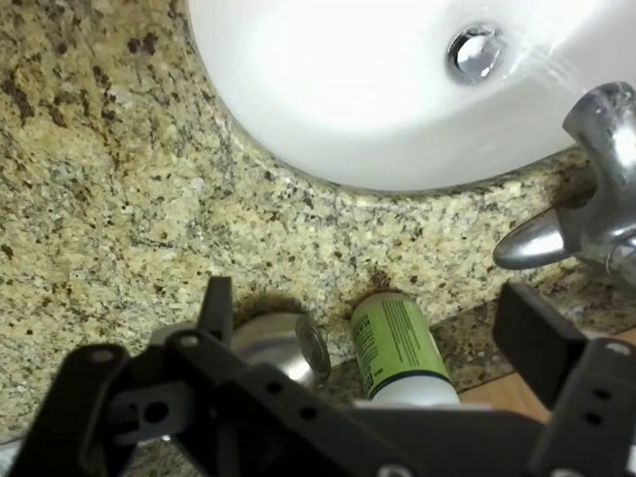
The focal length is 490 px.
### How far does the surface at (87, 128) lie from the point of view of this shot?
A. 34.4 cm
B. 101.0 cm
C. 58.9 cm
A

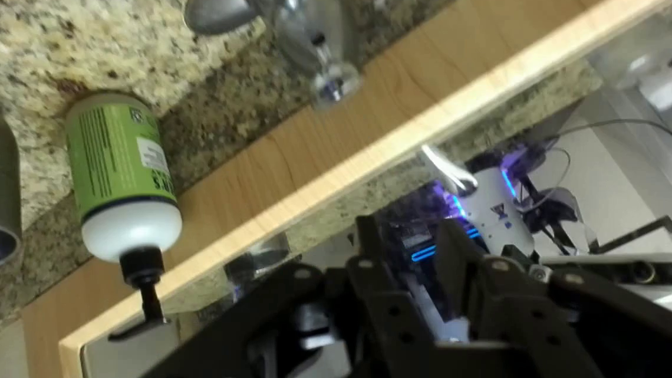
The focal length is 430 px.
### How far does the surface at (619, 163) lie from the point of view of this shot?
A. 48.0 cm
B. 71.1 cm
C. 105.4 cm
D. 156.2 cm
D

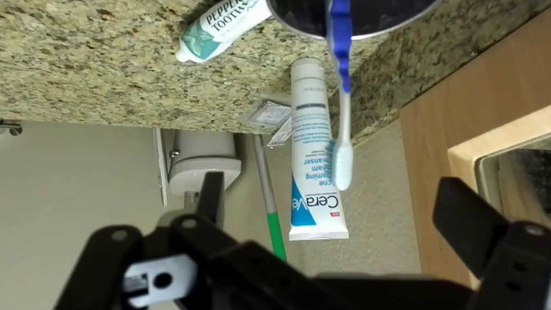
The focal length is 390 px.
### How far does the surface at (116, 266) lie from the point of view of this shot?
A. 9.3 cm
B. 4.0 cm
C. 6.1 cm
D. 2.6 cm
A

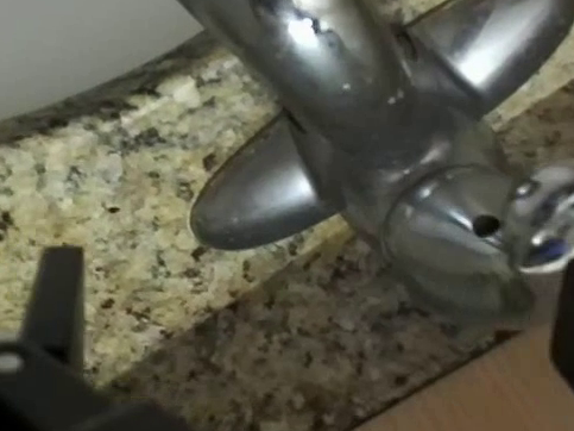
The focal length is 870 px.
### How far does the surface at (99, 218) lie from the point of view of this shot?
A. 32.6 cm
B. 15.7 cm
A

